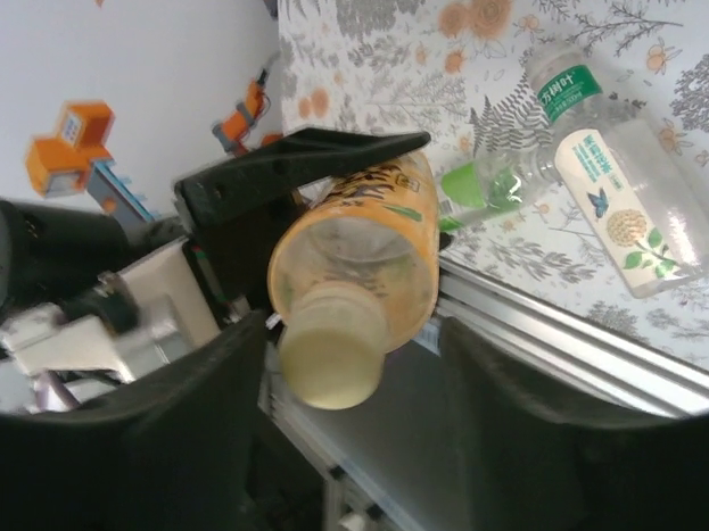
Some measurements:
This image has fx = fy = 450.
Operator: Which is farther out, point <646, 159> or the pale yellowish cap at <329, 363>?
Robot: Of point <646, 159> and the pale yellowish cap at <329, 363>, the one sitting further away is point <646, 159>.
Operator: What's the depth of point <107, 113> in this frame?
Robot: The z-distance from the camera to point <107, 113> is 61.4 cm.
Operator: Along the viewing direction, how far away is point <97, 94>?
Robot: In camera coordinates, point <97, 94> has a depth of 59.8 cm.
Operator: Between the pale yellowish cap at <329, 363> and point <97, 94>, what's the distance?
Robot: The distance of the pale yellowish cap at <329, 363> from point <97, 94> is about 63.8 cm.
Operator: Taking point <129, 176> as the reference, how far behind it is point <353, 511> in depth?
Robot: Seen from the camera, point <353, 511> lies further off than point <129, 176> by about 21.7 cm.
Operator: please estimate depth for point <13, 285>
Robot: The distance from the camera to point <13, 285> is 19.9 cm.
